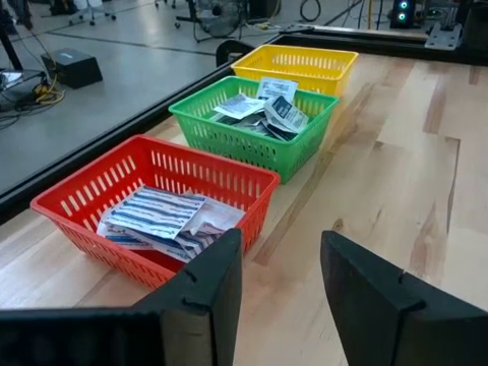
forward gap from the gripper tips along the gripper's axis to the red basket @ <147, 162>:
20.4 centimeters
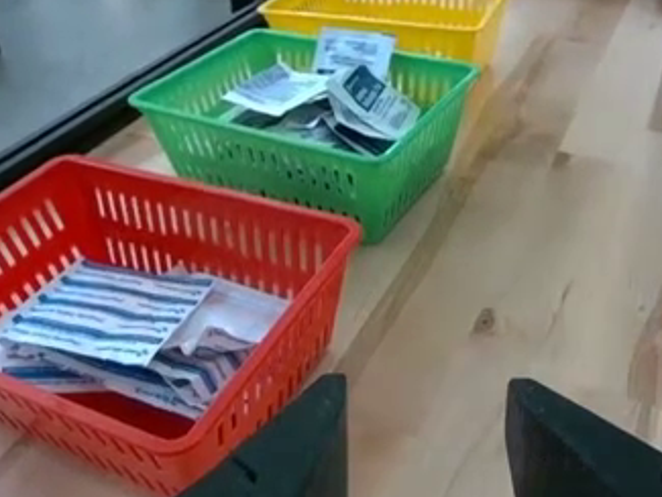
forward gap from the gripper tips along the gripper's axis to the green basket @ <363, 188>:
20.8 centimeters
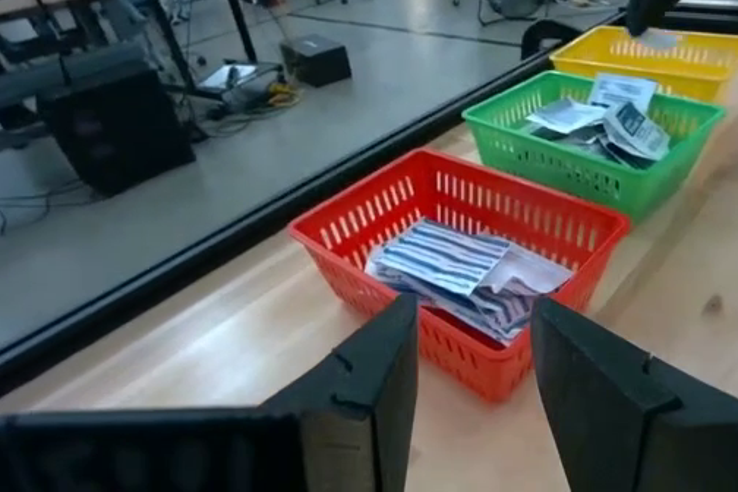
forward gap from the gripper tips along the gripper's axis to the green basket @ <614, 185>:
19.5 centimeters
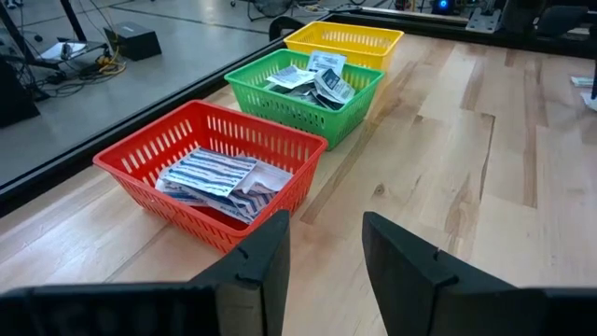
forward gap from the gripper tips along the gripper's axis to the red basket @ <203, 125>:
20.6 centimeters
